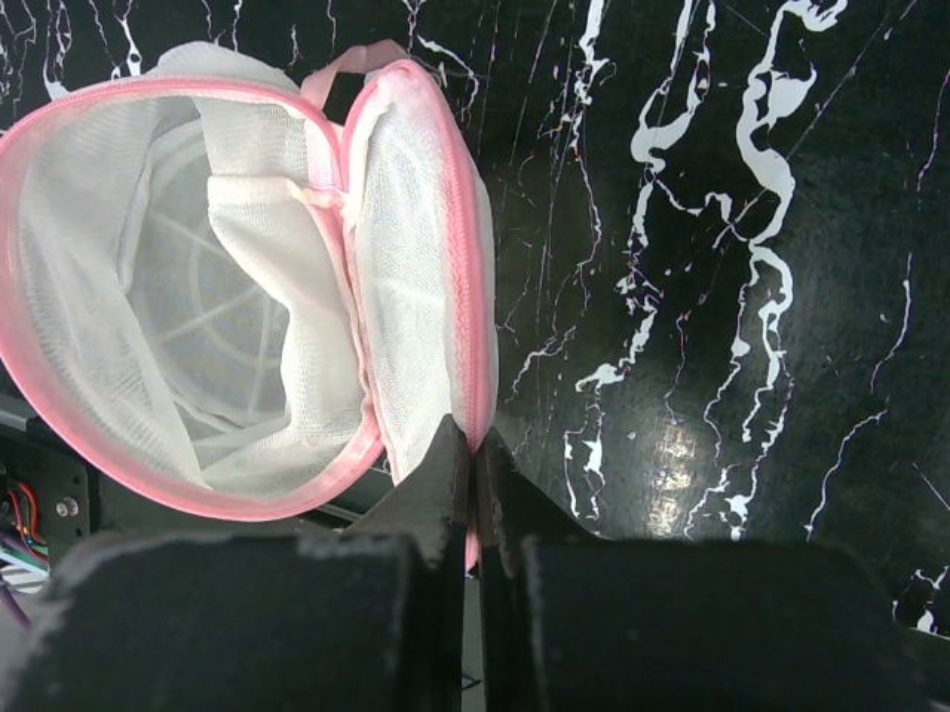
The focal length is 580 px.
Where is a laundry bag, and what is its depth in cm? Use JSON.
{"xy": [342, 333], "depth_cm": 23.1}
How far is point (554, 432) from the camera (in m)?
0.276
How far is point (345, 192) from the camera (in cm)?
21.8
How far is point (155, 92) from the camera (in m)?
0.192
